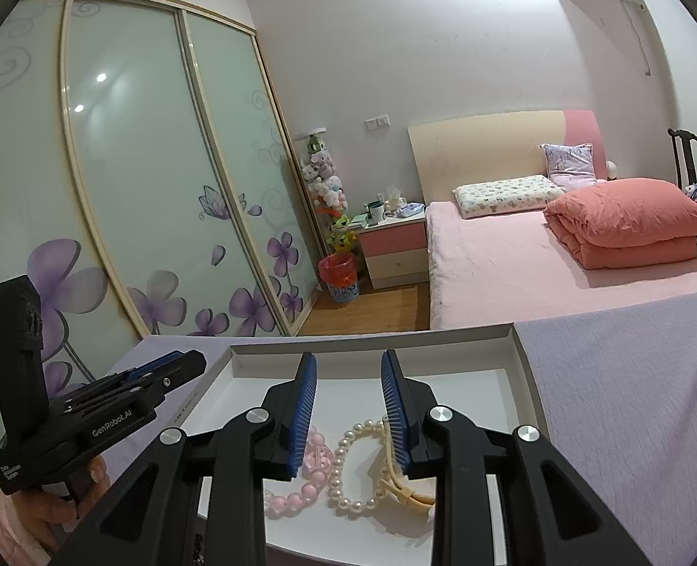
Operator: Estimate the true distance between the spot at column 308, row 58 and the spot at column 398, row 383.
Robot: 235.9cm
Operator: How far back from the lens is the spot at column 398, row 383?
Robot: 9.2cm
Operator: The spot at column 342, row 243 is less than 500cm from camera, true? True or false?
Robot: true
